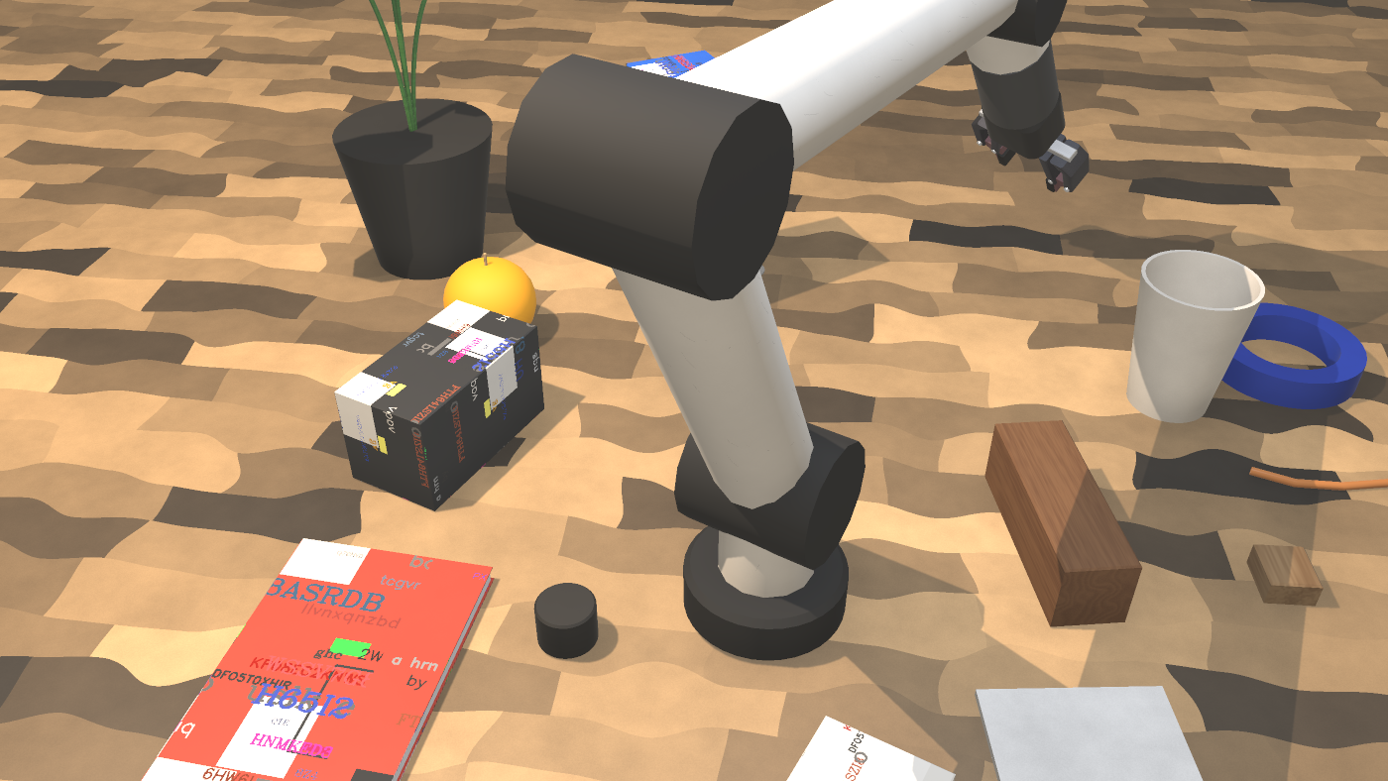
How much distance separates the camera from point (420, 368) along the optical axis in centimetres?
81.3

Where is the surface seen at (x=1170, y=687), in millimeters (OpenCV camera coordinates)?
(276, 172, 692)

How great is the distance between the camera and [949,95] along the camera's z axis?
138.5cm

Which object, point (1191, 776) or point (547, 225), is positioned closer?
point (547, 225)

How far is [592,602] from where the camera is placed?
2.313ft

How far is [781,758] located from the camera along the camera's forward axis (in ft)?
2.138

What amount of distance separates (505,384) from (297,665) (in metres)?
0.243

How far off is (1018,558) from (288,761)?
459 mm

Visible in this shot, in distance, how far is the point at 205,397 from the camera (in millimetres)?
911

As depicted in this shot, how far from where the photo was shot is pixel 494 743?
65.8 cm

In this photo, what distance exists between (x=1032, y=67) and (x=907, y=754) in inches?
18.81

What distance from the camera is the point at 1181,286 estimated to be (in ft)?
2.940

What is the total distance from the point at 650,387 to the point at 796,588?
269mm

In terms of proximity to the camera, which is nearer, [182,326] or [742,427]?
[742,427]

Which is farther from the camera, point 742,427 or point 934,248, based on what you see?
point 934,248

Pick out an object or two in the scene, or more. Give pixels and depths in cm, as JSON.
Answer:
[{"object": "block", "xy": [1061, 524], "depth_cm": 73.0}]

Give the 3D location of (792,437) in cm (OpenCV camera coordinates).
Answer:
(5.0, 2.4, 60.7)

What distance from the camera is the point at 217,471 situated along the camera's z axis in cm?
84.2
